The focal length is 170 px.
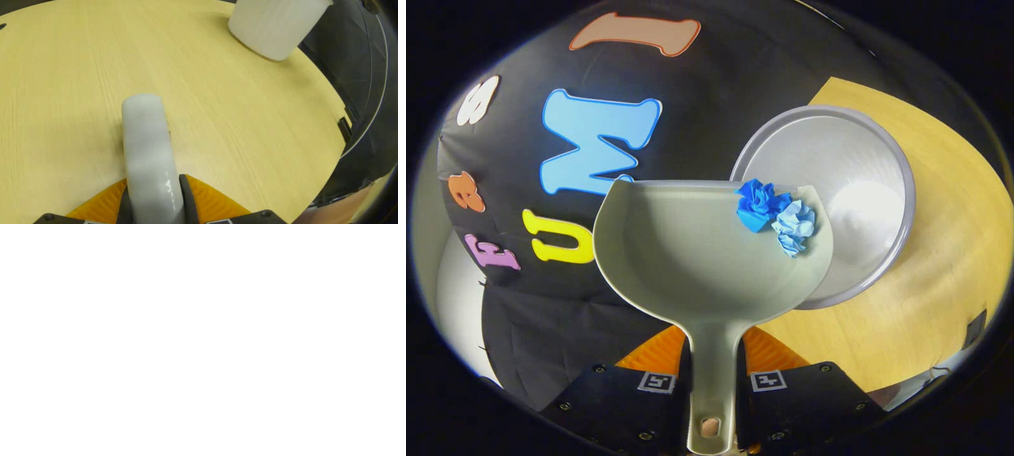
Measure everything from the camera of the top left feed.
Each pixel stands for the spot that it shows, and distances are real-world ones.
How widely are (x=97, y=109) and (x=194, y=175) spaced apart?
137mm

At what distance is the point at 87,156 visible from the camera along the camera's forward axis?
137 millimetres

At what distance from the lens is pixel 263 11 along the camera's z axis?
26.4cm

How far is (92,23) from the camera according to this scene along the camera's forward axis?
0.773ft

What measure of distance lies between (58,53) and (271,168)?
1.201 ft

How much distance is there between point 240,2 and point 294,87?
24.2 centimetres

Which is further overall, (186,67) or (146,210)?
(186,67)

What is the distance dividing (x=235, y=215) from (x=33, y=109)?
0.23 m

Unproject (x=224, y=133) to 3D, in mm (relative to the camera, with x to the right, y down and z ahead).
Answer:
(33, 30, 215)

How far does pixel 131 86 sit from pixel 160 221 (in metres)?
0.17

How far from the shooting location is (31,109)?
0.13m

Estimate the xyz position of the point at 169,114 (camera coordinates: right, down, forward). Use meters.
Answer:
(-0.034, 0.003, 0.199)

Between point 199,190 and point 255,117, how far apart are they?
16.5 centimetres

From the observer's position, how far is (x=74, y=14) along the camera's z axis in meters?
0.24

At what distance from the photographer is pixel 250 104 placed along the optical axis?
26.1cm

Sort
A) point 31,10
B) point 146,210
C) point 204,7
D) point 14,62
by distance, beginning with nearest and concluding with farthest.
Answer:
point 146,210 < point 14,62 < point 31,10 < point 204,7

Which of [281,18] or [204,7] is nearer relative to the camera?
[281,18]

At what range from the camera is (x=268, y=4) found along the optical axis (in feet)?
0.80

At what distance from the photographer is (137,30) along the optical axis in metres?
0.26

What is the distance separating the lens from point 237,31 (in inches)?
13.40

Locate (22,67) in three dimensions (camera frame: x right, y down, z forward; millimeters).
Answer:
(-253, -73, 139)

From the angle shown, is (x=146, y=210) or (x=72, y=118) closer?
(x=146, y=210)

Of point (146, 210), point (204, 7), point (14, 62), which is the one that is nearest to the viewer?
point (146, 210)
